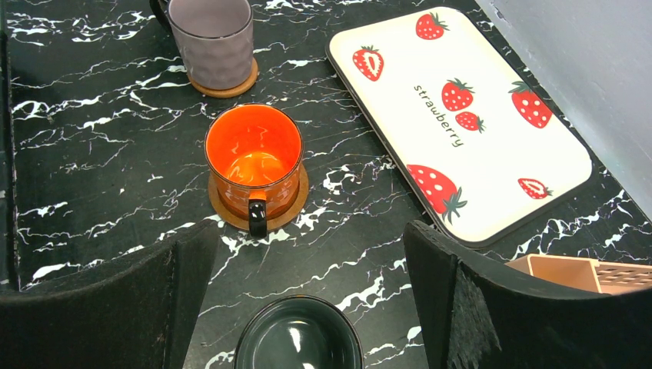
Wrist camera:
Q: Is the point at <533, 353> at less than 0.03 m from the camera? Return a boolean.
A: false
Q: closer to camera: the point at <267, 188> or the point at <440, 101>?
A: point at <267, 188>
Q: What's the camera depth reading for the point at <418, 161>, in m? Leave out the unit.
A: 0.420
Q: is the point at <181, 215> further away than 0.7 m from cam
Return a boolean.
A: false
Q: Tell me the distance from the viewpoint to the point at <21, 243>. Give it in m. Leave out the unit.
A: 0.320
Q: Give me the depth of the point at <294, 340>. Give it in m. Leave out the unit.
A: 0.312
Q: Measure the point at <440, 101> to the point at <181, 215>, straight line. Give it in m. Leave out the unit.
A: 0.367
